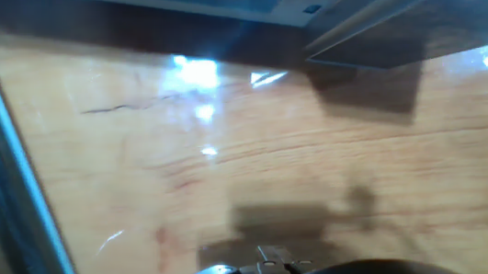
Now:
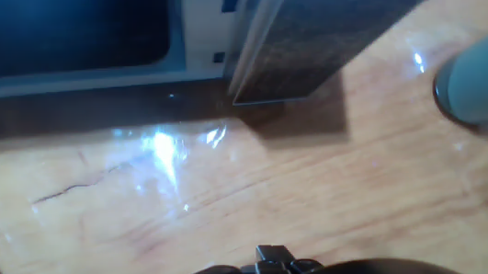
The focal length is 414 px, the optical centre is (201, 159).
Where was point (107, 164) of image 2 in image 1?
[160, 91]
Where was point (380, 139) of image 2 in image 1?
[443, 131]
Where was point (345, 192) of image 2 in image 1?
[390, 176]
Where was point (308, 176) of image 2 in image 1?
[358, 151]
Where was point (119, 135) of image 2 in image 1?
[180, 64]
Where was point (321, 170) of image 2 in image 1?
[372, 148]
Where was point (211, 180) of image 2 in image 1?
[260, 132]
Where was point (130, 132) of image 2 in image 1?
[191, 63]
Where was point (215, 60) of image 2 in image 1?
[306, 10]
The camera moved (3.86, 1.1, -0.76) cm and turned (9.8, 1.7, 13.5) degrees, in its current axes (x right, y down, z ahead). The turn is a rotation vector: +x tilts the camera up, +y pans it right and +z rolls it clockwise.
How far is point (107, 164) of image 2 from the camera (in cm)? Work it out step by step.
Same point in image 1: (160, 91)
Lens distortion: small
Without the rotation = (160, 91) rotated by (-9.8, -1.7, -13.5) degrees = (142, 174)
Disparity in x = 142 - 107 = 35 px
Pixels from centre = 142 - 201 = -59 px
Depth = (focal length * move right - pixels from centre * move ahead) / disparity = (414 * 3.86 - (-59) * (-0.76)) / 35 = (1598.04 - 44.84) / 35 = 1553.2 / 35 = 44.4 cm
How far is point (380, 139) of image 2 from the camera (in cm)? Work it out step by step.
Same point in image 1: (443, 131)
Lens distortion: small
Without the rotation = (443, 131) rotated by (-9.8, -1.7, -13.5) degrees = (420, 148)
Disparity in x = 420 - 380 = 40 px
Pixels from centre = 420 - 201 = 219 px
Depth = (focal length * move right - pixels from centre * move ahead) / disparity = (414 * 3.86 - 219 * (-0.76)) / 40 = (1598.04 - (-166.44)) / 40 = 1764.48 / 40 = 44.1 cm
